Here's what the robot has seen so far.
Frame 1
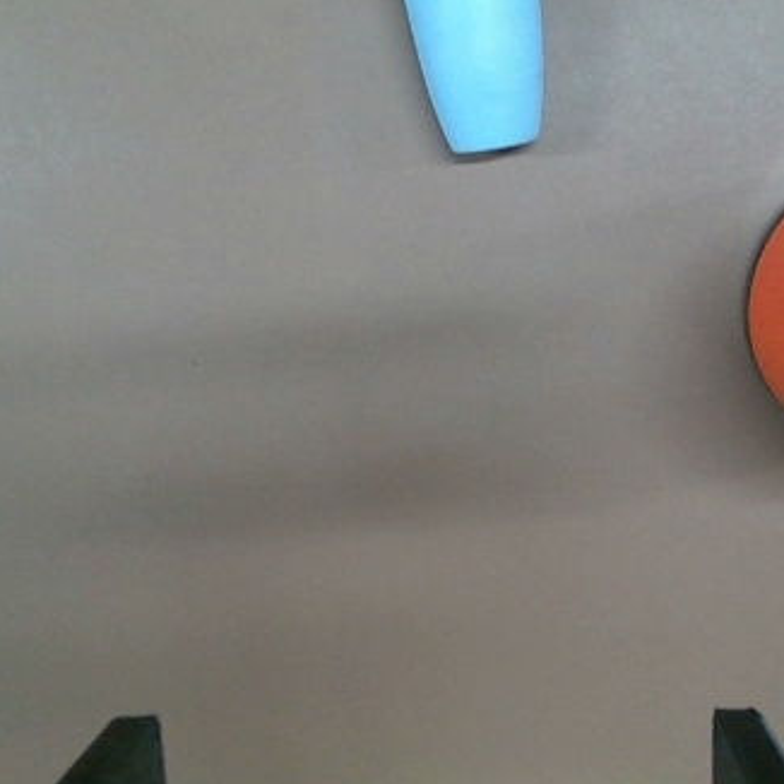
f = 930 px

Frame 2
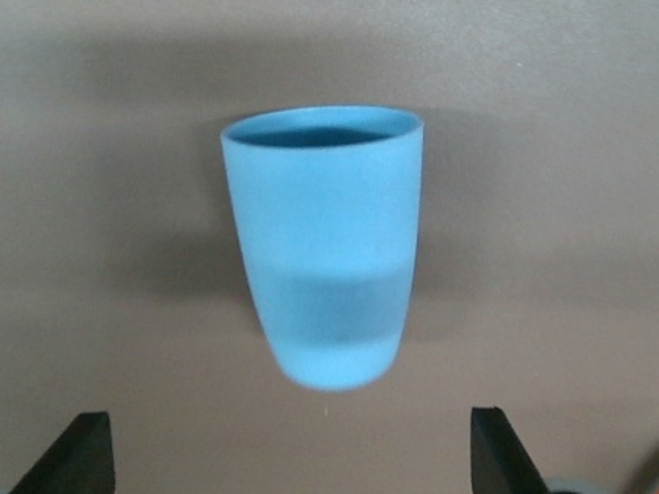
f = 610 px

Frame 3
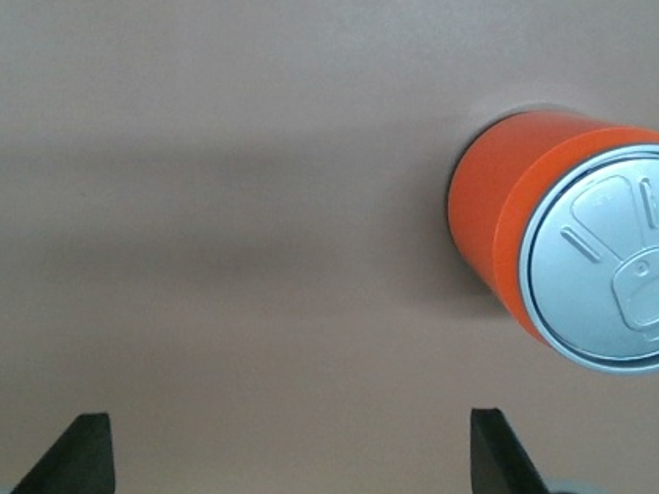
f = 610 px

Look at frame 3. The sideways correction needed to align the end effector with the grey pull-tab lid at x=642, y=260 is 8.9 in right.
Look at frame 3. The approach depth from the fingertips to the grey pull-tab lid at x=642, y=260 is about 9.8 in.
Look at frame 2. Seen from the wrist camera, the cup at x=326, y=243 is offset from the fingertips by 0.4 in right.
